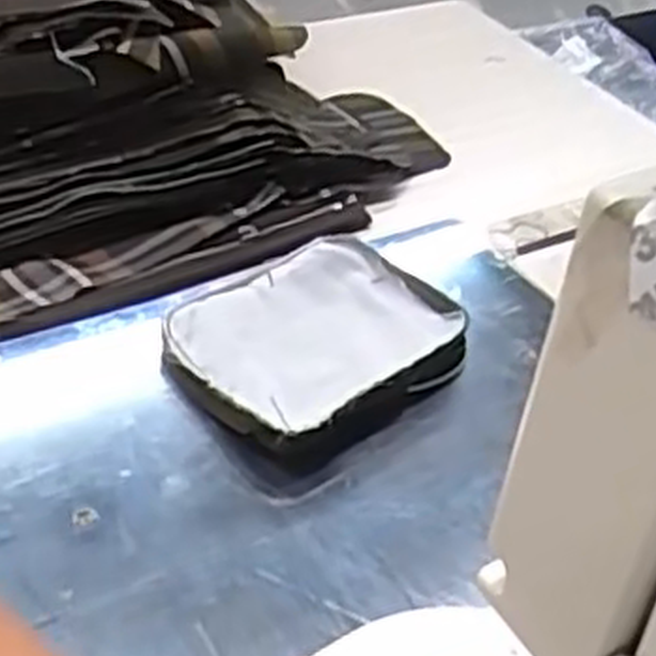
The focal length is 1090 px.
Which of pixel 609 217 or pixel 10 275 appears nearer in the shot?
pixel 609 217

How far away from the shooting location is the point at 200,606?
430mm

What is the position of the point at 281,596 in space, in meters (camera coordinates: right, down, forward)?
(-0.019, 0.106, 0.438)

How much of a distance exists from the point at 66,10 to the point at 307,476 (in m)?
0.295

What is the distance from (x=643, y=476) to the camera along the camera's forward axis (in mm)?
222

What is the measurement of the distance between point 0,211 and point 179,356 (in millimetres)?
152

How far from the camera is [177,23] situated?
0.643m

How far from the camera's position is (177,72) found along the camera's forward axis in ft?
2.170

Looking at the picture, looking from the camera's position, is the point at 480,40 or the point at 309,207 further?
the point at 480,40

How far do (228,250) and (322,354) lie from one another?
0.131 metres

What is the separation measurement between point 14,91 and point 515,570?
0.436 metres

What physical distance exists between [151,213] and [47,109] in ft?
0.268

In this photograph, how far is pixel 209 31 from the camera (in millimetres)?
661

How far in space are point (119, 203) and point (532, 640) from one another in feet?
1.350

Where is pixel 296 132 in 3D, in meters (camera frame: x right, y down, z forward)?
(-0.020, -0.125, 0.689)

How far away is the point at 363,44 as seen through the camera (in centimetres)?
88.4

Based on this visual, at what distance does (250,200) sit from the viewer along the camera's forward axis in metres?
0.655

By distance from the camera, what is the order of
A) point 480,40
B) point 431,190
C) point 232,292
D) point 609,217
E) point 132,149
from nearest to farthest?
point 609,217, point 232,292, point 132,149, point 431,190, point 480,40

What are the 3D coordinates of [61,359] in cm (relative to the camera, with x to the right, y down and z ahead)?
(-13.3, 1.6, 54.5)

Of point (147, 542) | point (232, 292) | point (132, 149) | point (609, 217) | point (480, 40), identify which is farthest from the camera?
point (480, 40)

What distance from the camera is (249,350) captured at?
531 millimetres

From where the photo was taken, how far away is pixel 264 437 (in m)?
0.483

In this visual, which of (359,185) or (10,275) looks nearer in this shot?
(10,275)
